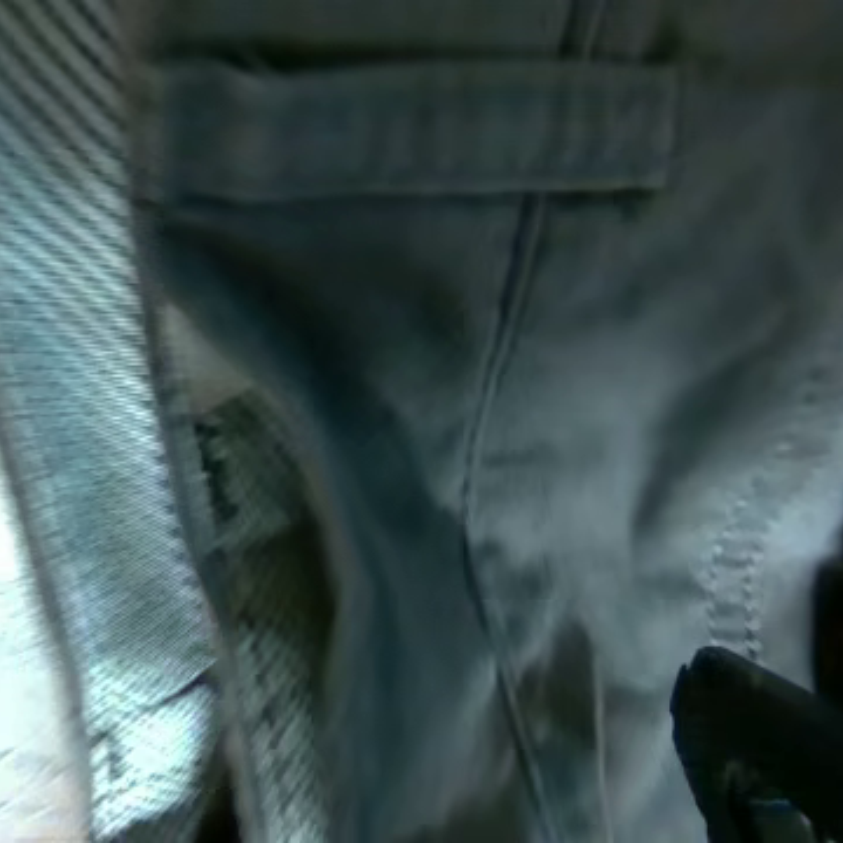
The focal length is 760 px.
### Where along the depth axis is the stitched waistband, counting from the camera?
10.4 cm

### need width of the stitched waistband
1.7 cm

